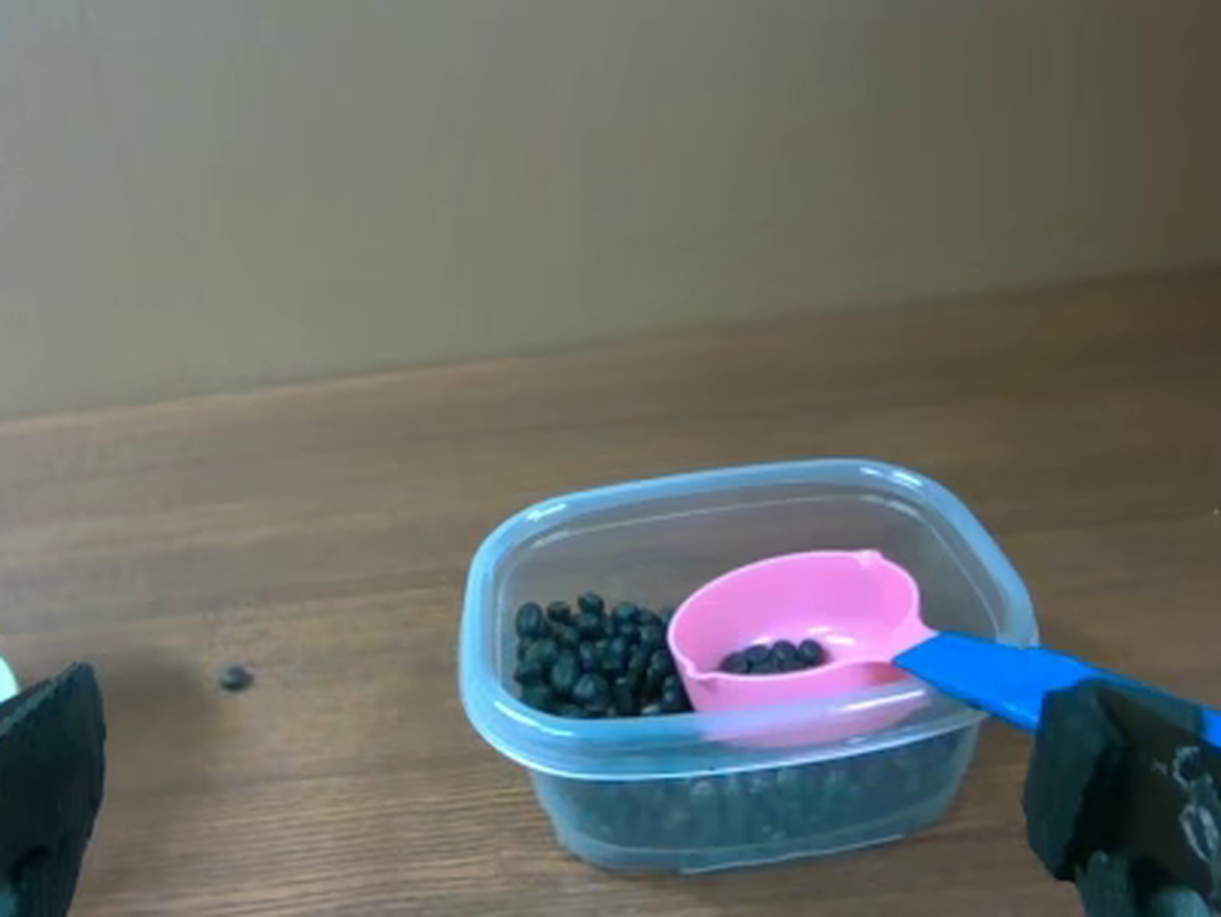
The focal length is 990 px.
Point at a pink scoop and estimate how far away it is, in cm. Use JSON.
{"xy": [839, 599], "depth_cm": 31.7}
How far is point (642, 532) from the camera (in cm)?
34.2
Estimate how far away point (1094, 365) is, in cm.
53.4
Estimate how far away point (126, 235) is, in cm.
59.4
